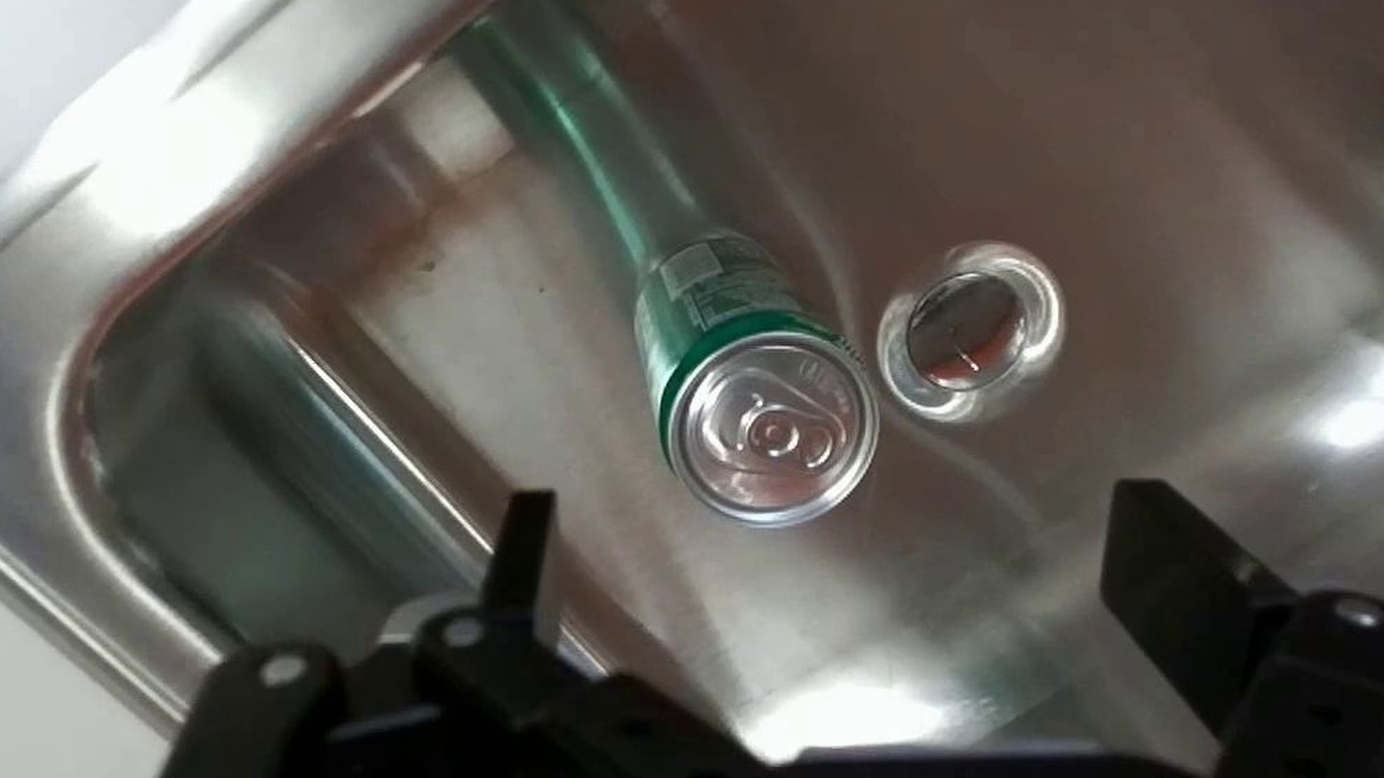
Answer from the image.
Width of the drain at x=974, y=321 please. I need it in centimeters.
Maybe 6.5 centimeters.

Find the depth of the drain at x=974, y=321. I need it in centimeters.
Around 35.1 centimeters.

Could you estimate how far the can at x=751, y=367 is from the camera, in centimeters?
Approximately 24.8 centimeters.

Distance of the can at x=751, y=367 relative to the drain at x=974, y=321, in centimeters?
Somewhere around 13.7 centimeters.

